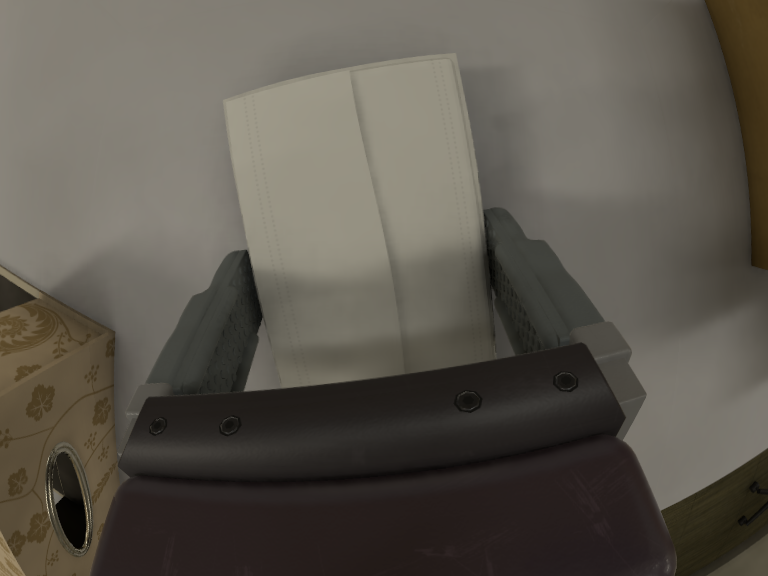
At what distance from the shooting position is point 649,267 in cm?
17.9

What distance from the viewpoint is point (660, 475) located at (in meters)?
0.213

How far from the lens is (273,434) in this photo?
2.38 inches

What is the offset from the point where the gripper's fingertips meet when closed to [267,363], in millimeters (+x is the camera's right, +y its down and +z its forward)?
(-57, 54, 45)

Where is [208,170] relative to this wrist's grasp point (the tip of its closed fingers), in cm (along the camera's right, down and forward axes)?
(-8.4, -4.9, 2.2)

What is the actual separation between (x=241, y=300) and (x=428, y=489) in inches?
4.26

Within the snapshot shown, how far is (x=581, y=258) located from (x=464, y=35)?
129 mm

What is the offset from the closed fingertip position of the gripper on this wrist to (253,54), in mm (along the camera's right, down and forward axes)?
(-60, -108, 8)

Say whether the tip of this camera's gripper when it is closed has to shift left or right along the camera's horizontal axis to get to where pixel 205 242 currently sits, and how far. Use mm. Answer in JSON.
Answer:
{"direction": "left", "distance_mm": 87}

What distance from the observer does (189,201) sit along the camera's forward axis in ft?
0.587

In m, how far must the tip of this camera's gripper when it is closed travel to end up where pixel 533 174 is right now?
0.094

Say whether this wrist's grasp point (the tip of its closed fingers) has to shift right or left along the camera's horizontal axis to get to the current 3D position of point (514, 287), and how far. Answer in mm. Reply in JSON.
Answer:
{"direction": "right", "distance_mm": 44}

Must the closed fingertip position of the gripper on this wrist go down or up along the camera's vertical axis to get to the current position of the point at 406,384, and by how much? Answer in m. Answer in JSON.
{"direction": "down", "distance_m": 0.029}

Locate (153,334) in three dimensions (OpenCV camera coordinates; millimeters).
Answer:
(-138, 28, 197)

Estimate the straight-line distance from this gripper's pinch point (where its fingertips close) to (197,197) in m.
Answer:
0.101

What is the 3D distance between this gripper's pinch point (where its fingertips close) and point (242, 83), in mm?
114

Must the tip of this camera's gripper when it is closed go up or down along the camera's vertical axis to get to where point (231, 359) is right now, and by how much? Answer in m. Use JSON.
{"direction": "down", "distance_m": 0.036}

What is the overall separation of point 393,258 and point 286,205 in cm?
4.3

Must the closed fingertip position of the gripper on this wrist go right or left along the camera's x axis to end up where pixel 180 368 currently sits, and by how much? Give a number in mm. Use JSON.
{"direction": "left", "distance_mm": 50}

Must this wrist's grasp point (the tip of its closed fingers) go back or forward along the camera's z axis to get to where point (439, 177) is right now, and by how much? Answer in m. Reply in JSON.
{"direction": "back", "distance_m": 0.024}
